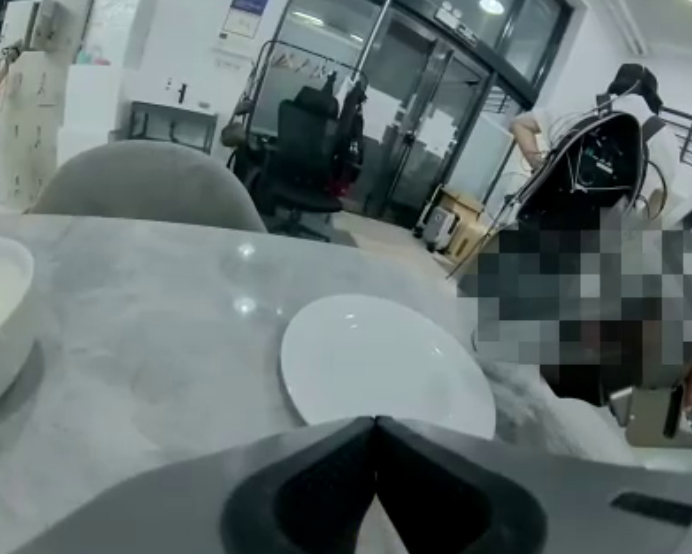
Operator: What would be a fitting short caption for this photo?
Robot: Gripper over a marbled table
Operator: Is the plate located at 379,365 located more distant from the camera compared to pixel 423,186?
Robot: No
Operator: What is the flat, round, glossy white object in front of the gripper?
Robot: It is an empty white plate.
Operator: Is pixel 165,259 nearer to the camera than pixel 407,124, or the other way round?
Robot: pixel 165,259
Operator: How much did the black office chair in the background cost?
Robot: The photo gives no way to tell what the chair cost.
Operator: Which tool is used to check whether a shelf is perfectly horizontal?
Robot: A spirit level
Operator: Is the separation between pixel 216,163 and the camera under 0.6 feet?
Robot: No
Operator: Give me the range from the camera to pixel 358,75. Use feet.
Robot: 8.0
